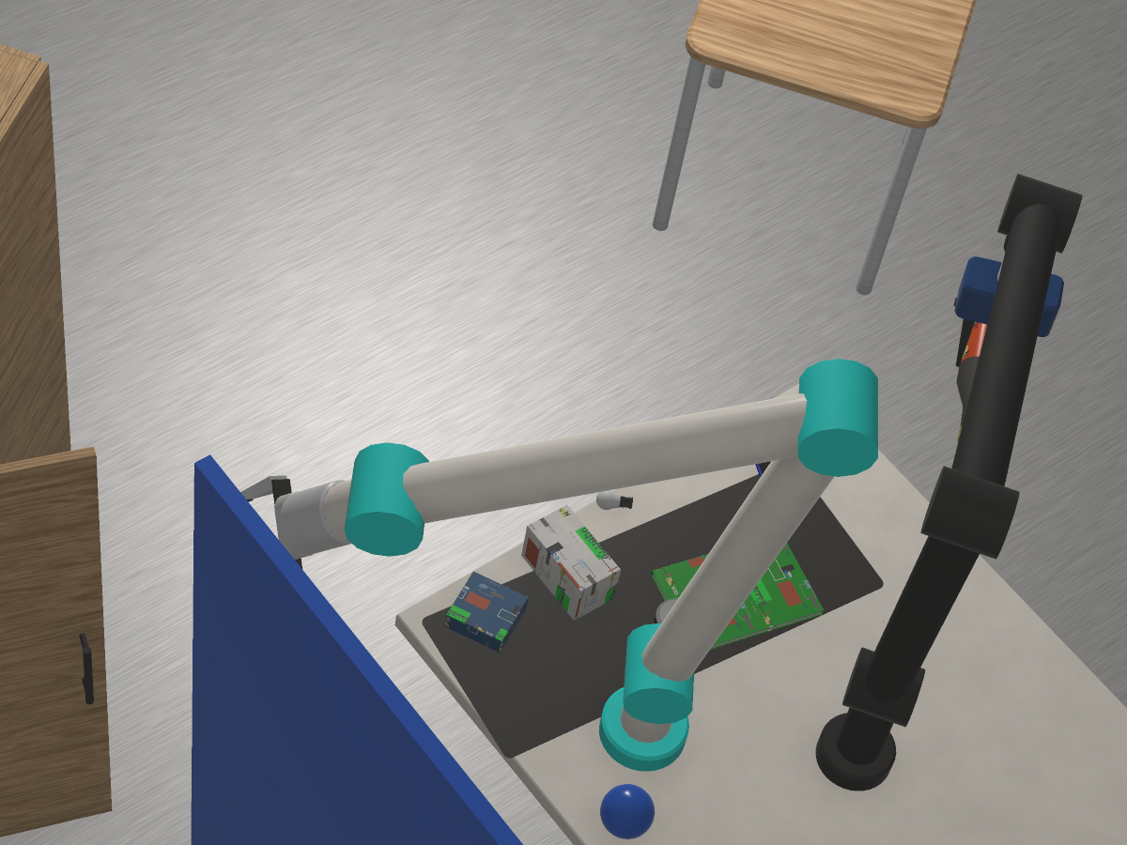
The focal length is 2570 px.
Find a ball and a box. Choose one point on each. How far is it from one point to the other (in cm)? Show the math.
Ball: pixel (627, 811), depth ≈ 308.8 cm
Box: pixel (570, 562), depth ≈ 327.9 cm
Gap in the image plane ≈ 29.7 cm
Depth gap = 327.9 − 308.8 = 19.1 cm
Distance = √(gap in the image plane² + depth gap²) = √(29.7² + 19.1²) = 35.3 cm
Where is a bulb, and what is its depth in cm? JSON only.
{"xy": [612, 500], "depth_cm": 340.5}
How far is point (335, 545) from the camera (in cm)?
281.3
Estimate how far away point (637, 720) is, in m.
3.15
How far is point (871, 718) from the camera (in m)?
3.11
